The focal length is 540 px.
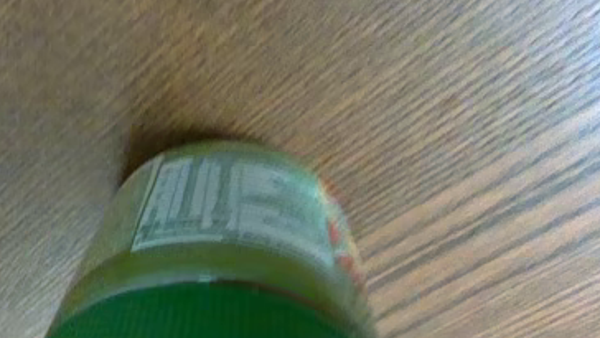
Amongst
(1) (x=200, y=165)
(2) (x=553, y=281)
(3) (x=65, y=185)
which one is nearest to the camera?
(1) (x=200, y=165)

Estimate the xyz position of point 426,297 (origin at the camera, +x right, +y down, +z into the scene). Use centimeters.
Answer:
(3.6, 3.8, 16.5)

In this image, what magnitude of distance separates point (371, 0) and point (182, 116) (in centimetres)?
5.3

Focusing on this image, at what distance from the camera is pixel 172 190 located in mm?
110

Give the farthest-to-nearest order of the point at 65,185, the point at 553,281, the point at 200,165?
the point at 553,281 > the point at 65,185 > the point at 200,165

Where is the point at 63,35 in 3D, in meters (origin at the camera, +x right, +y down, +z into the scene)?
(-0.057, -0.033, 0.123)

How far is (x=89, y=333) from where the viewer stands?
7.8 cm

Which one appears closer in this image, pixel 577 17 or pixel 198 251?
pixel 198 251

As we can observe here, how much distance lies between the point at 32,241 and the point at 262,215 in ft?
0.279

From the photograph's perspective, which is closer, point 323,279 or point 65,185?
point 323,279

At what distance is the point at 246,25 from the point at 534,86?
7.0 cm

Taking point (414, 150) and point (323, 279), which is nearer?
point (323, 279)

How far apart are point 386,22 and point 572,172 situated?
0.207 feet

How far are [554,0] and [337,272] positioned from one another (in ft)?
0.259

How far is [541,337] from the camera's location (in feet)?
0.569

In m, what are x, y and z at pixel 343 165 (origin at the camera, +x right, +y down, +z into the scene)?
(0.011, -0.001, 0.144)

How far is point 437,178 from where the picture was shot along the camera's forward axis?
0.147 metres

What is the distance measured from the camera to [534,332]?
17.2 cm

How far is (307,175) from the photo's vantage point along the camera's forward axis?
0.137 meters

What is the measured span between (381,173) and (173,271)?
7.4 centimetres

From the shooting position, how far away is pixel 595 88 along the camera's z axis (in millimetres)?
139

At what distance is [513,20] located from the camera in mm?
131

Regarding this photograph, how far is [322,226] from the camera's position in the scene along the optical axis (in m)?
0.116
